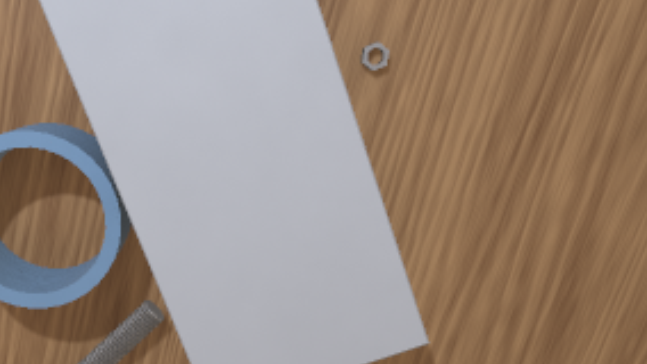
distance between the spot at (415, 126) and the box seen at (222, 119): 6in
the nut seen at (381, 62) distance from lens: 16in
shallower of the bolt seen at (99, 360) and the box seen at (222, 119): the box
